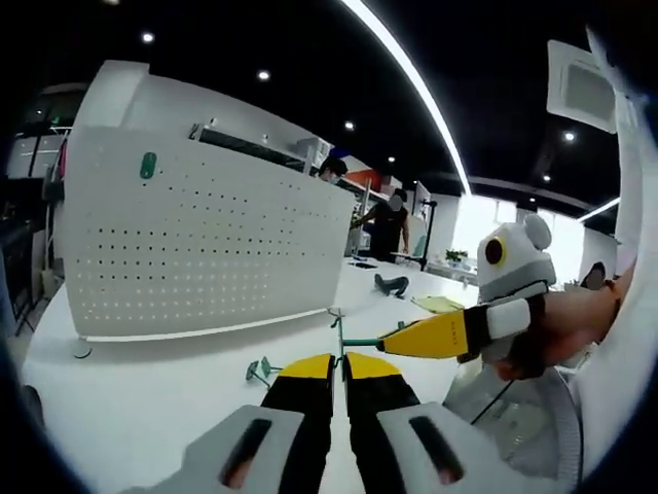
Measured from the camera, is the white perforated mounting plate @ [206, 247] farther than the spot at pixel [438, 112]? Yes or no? no
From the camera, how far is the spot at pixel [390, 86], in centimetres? It's about 220.6 cm away.
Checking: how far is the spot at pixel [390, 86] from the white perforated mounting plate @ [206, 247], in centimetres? Estimated: 302.5 cm.
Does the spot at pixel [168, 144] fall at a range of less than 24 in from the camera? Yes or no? yes
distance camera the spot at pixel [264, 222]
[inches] Somewhere near 17.4 in.
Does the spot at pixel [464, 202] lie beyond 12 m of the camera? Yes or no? no
